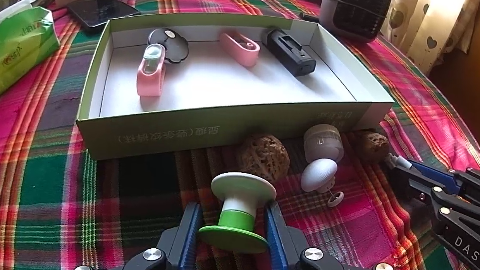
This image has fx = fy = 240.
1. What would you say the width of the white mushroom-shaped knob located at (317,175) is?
around 20 millimetres
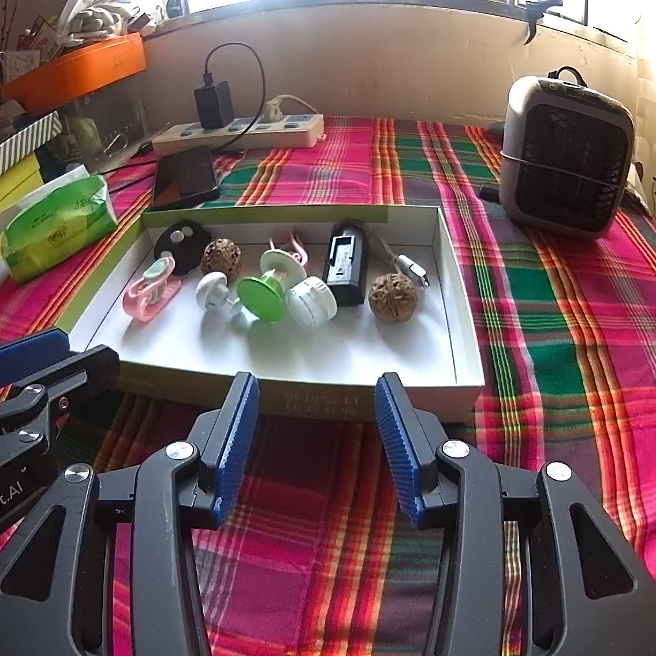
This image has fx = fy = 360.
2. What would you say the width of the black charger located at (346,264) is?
around 26 millimetres
